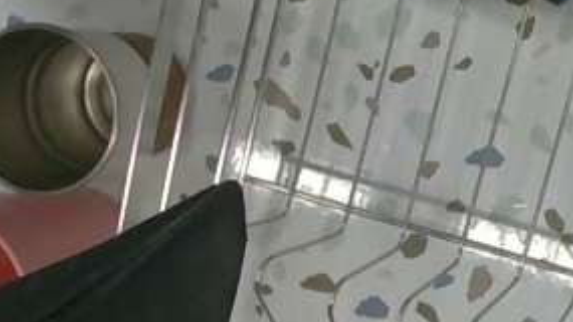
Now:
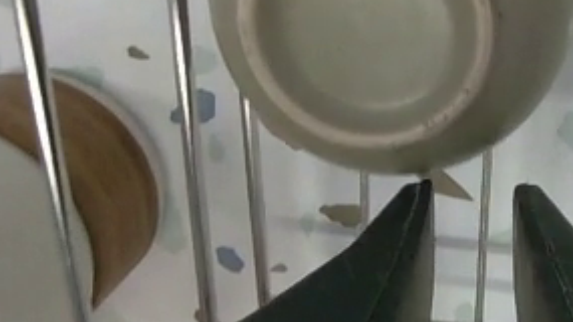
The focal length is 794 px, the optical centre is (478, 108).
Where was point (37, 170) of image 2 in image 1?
[147, 68]
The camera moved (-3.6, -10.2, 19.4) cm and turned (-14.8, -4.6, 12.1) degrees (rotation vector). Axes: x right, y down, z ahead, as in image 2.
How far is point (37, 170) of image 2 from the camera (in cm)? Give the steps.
In image 1: (147, 68)
Lens distortion: small
Without the rotation = (147, 68) rotated by (14.8, 4.6, -12.1) degrees = (186, -73)
Shift in y = -73 - 170 = -243 px
Pixels from centre = -73 - 108 = -181 px
Depth = (focal length * move down - pixels from centre * move ahead) / shift = (794 * (-10.2) - (-181) * 19.4) / (-243) = (-8098.8 - (-3511.4)) / (-243) = -4587.4 / (-243) = 18.9 cm
